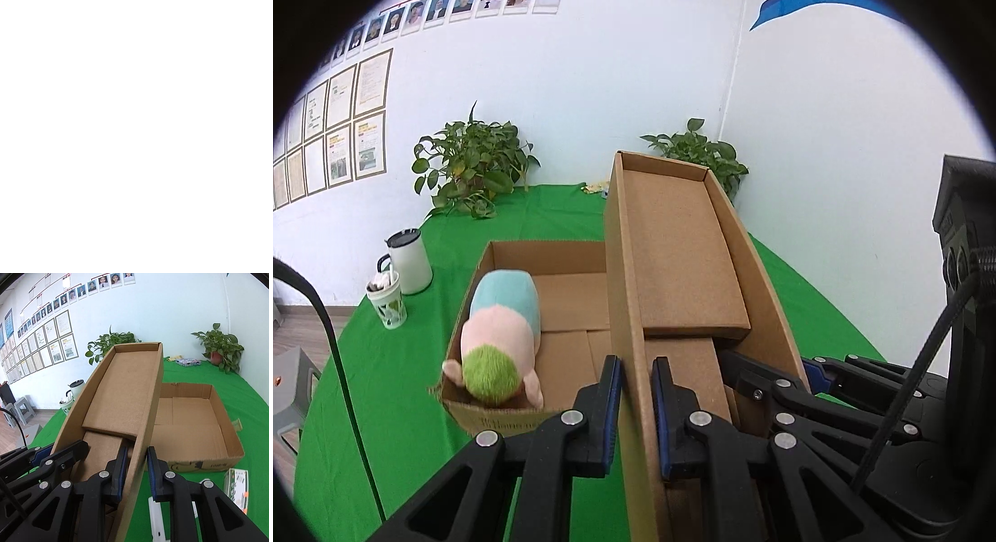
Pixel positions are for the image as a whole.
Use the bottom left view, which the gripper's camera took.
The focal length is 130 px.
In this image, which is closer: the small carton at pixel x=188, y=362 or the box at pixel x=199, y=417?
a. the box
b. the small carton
a
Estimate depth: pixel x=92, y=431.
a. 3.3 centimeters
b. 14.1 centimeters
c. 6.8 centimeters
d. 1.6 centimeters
b
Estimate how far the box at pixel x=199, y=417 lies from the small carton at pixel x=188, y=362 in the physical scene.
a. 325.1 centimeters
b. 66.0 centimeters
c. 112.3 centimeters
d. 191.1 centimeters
b
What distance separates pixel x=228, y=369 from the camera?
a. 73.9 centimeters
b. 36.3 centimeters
a
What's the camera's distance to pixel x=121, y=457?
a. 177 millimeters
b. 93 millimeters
b
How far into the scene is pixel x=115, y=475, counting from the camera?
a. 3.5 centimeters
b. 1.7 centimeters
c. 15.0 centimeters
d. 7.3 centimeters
d
